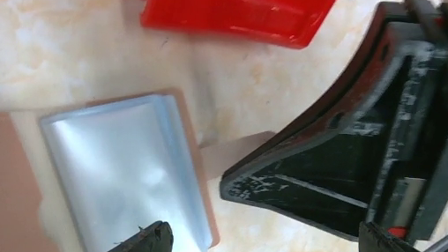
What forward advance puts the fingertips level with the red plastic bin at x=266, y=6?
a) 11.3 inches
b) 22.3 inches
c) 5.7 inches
c
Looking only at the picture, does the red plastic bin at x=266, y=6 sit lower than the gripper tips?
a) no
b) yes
a
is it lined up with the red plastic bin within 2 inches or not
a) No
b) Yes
b
